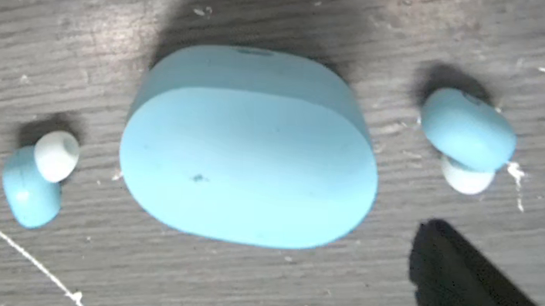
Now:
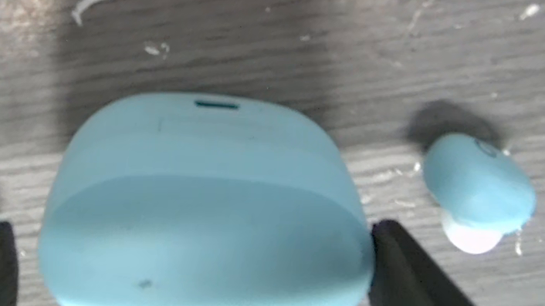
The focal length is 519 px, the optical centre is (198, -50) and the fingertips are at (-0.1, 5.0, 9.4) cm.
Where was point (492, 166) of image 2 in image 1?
[478, 113]
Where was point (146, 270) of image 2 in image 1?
[199, 166]
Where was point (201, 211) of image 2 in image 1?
[241, 122]
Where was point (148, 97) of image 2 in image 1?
[200, 47]
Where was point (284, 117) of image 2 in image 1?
[305, 63]
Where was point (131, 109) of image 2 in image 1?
[187, 54]
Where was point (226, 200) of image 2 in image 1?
[251, 114]
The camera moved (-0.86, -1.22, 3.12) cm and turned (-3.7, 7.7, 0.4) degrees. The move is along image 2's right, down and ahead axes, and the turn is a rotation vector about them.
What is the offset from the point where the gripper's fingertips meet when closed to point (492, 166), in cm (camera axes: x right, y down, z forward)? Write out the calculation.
Same point in image 1: (478, 113)
Lens distortion: small
Without the rotation = (478, 113) rotated by (3.7, -7.7, -0.4) degrees = (391, 67)
Shift in x = 391 - 492 = -101 px
Pixels from centre = 391 - 198 = 193 px
Depth = (focal length · move right - pixels from centre · move ahead) / shift = (519 · (-0.86) - 193 · 3.12) / (-101) = (-446.34 - 602.16) / (-101) = -1048.5 / (-101) = 10.4 cm
Right of the camera ≈ 5.9 cm
Down from the camera ≈ 4.1 cm
From the fingertips = (right, down, depth) - fingertips = (5.9, 4.1, 10.4) - (-0.1, 5.0, 9.4) = (6.0, -0.9, 1.0) cm
Would closing now pinch that exact spot? no
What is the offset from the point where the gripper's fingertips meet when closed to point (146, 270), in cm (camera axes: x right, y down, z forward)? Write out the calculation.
Same point in image 1: (199, 166)
Lens distortion: small
Without the rotation = (199, 166) rotated by (3.7, -7.7, -0.4) degrees = (131, 129)
Shift in y = 129 - 270 = -141 px
Pixels from centre = 129 - (-50) = 179 px
Depth = (focal length · move down - pixels from centre · move ahead) / shift = (519 · (-1.22) - 179 · 3.12) / (-141) = (-633.18 - 558.48) / (-141) = -1191.66 / (-141) = 8.5 cm
Right of the camera ≈ -0.8 cm
Down from the camera ≈ 4.9 cm
From the fingertips = (right, down, depth) - fingertips = (-0.8, 4.9, 8.5) - (-0.1, 5.0, 9.4) = (-0.7, -0.1, -0.9) cm
Would closing now pinch that exact spot? yes
